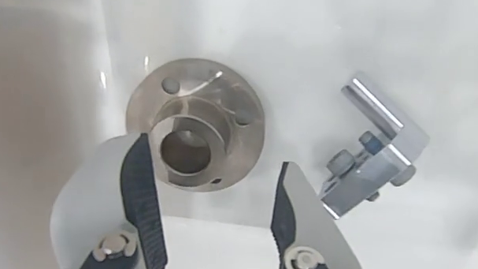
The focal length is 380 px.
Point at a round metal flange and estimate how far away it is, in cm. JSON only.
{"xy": [201, 116], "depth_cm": 13.1}
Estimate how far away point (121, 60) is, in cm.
14.2
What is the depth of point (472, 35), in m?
0.119
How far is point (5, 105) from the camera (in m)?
0.106
